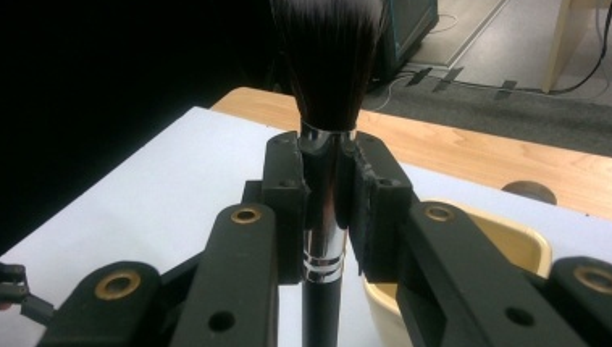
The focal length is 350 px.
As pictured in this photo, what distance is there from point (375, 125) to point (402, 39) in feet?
4.321

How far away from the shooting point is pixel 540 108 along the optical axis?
4.279ft

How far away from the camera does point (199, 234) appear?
1.376ft

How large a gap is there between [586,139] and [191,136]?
1.244 meters

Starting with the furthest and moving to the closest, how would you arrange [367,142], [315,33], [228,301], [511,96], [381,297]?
1. [511,96]
2. [381,297]
3. [367,142]
4. [315,33]
5. [228,301]

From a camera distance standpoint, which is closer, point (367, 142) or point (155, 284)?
point (155, 284)

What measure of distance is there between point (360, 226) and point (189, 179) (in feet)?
1.452

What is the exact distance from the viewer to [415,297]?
7.8 cm

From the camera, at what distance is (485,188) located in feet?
1.183

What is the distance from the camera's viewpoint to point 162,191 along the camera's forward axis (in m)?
0.494

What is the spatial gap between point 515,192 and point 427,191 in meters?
0.089

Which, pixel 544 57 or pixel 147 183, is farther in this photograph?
pixel 544 57

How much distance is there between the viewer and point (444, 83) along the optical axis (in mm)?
1562

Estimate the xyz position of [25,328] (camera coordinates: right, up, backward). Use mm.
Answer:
(-317, -175, -385)

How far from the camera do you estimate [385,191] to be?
8.0 centimetres

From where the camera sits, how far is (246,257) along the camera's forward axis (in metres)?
0.064

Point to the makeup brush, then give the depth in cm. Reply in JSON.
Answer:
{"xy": [323, 100], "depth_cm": 9.1}

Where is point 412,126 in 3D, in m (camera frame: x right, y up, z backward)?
(0.145, 0.064, -0.481)
